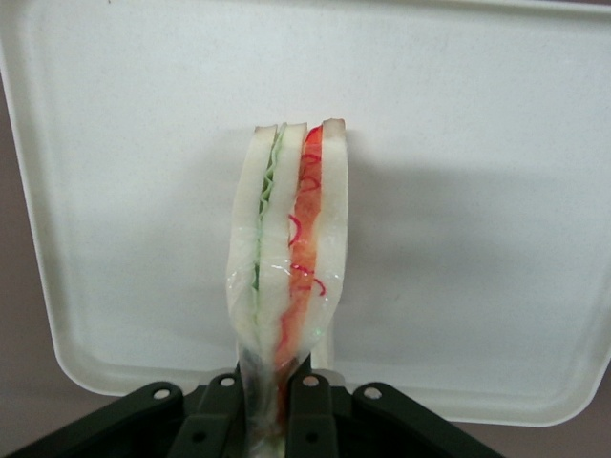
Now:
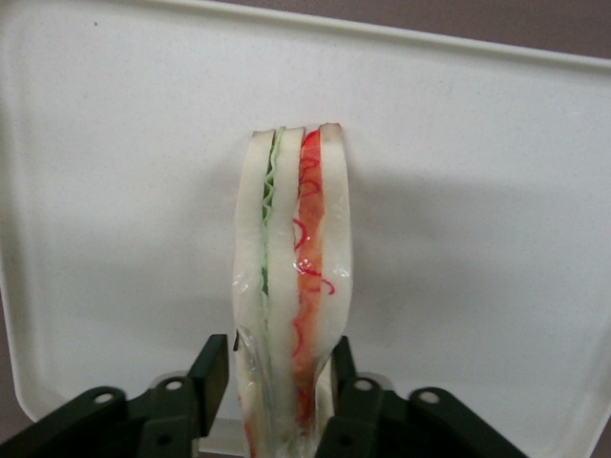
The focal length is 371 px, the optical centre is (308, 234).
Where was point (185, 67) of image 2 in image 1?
[194, 38]
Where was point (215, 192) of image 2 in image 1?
[227, 157]
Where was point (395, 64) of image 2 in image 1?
[392, 23]
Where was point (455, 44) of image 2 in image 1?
[448, 0]
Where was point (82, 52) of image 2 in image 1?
[98, 29]
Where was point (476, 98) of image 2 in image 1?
[471, 52]
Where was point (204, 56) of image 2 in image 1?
[211, 27]
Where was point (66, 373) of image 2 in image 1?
[98, 337]
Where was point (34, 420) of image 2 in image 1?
[73, 380]
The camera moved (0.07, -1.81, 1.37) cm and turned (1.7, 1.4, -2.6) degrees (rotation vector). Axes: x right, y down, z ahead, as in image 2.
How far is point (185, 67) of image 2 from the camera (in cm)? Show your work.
Match in image 1: (194, 38)
Lens distortion: small
Without the rotation = (194, 38) rotated by (-1.7, -1.4, 2.6) degrees = (195, 45)
Disparity in y = 45 − 67 = -22 px
Pixels from centre = 45 − 234 = -189 px
Depth = (focal length × move down − pixels from centre × move ahead) ÷ disparity = (371 × (-1.81) − (-189) × 1.37) ÷ (-22) = (-671.51 − (-258.93)) ÷ (-22) = -412.58 ÷ (-22) = 18.8 cm
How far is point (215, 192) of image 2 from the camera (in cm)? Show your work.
Match in image 1: (227, 157)
Lens distortion: small
Without the rotation = (227, 157) rotated by (-1.7, -1.4, 2.6) degrees = (221, 164)
Disparity in y = 164 − 192 = -28 px
Pixels from centre = 164 − 234 = -70 px
Depth = (focal length × move down − pixels from centre × move ahead) ÷ disparity = (371 × (-1.81) − (-70) × 1.37) ÷ (-28) = (-671.51 − (-95.9)) ÷ (-28) = -575.61 ÷ (-28) = 20.6 cm
